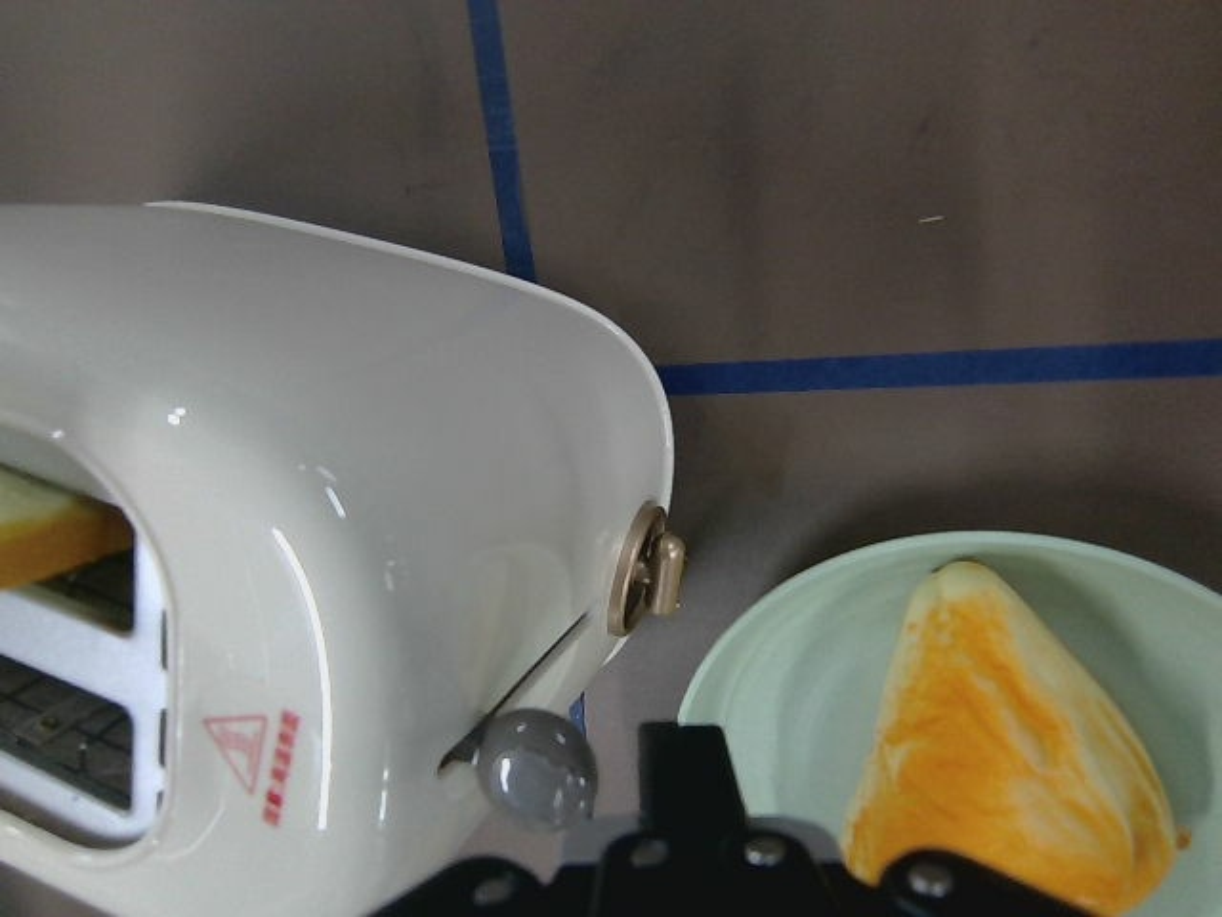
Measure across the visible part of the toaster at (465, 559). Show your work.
True span ~ 13.5 cm
Edges: (107, 559), (674, 559)
Span in the image = 674 - 107 = 567 px
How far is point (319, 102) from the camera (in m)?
0.293
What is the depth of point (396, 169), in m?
0.292
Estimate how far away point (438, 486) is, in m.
0.159
